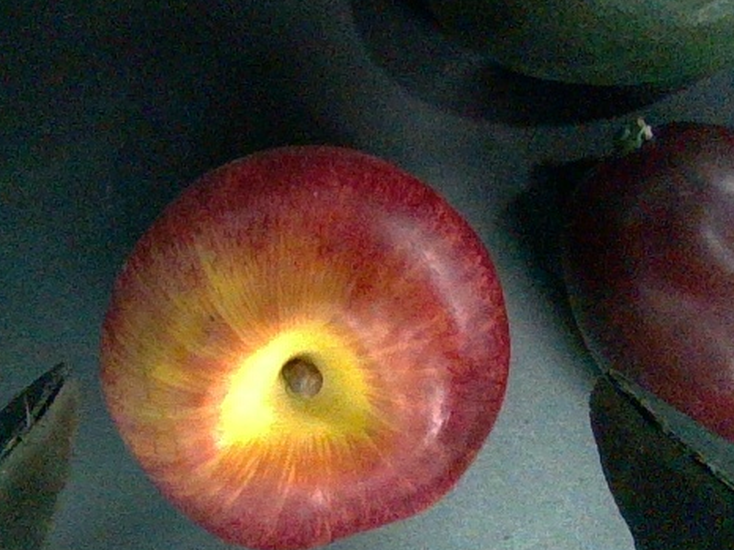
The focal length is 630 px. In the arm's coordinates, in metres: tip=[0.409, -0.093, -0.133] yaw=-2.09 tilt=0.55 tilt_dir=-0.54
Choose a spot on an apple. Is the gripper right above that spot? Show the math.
Apple: at (306, 345)
Going straight down, the gripper lands at: (329, 387)
Error right in the image ≈ -0.004 m
Error up in the image ≈ 0.007 m
Image right, in the arm's axes = (cos(yaw), sin(yaw)) = (cos(-2.09), sin(-2.09)) = (-0.496, -0.868)
Image up, in the arm's axes = (-sin(yaw), cos(yaw)) = (0.868, -0.496)
Move = error right × image right + error up × image up = -0.004 × (-0.496, -0.868) + 0.007 × (0.868, -0.496) = (0.008, 0.000) m
New position = tip + move = (0.409, -0.093) + (0.008, 0.000) = (0.417, -0.093) m
Length of the move = √(0.008² + 0.000²) = 0.008 m
Lined up (within 0.02 m)? 0.008 < 0.02, so yes
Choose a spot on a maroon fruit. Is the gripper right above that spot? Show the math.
Maroon fruit: at (692, 292)
Going straight down, the gripper lands at: (329, 387)
Error right in the image ≈ 0.073 m
Error up in the image ≈ 0.015 m
Image right, in the arm's axes = (cos(yaw), sin(yaw)) = (cos(-2.09), sin(-2.09)) = (-0.496, -0.868)
Image up, in the arm's axes = (-sin(yaw), cos(yaw)) = (0.868, -0.496)
Move = error right × image right + error up × image up = 0.073 × (-0.496, -0.868) + 0.015 × (0.868, -0.496) = (-0.023, -0.071) m
New position = tip + move = (0.409, -0.093) + (-0.023, -0.071) = (0.386, -0.164) m
Length of the move = √((-0.023)² + (-0.071)²) = 0.075 m
Lined up (within 0.02 m)? 0.075 ≥ 0.02, so no
